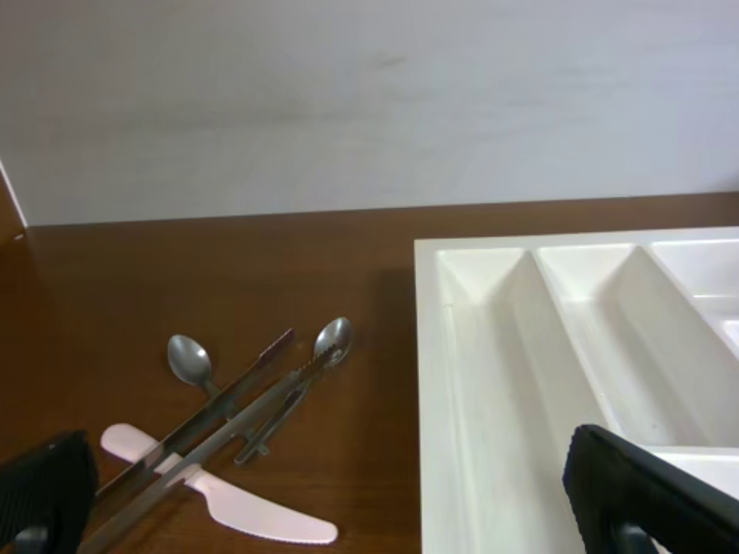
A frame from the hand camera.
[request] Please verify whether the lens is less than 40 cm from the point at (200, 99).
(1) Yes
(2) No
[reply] 2
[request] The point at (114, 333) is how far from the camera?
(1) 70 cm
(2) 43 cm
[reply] 2
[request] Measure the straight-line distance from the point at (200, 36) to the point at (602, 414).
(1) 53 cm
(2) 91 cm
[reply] 1
